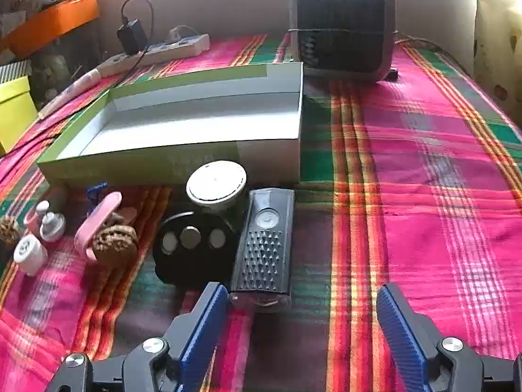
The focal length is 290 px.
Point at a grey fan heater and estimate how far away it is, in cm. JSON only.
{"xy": [343, 27], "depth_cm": 25.4}
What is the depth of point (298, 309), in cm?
13.4
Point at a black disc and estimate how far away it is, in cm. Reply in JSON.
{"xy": [194, 245], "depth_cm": 13.5}
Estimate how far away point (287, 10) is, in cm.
50.5
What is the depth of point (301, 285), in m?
0.14
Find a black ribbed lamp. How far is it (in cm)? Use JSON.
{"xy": [264, 243], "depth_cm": 13.5}
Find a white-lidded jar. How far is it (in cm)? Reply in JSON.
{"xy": [216, 189], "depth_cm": 14.7}
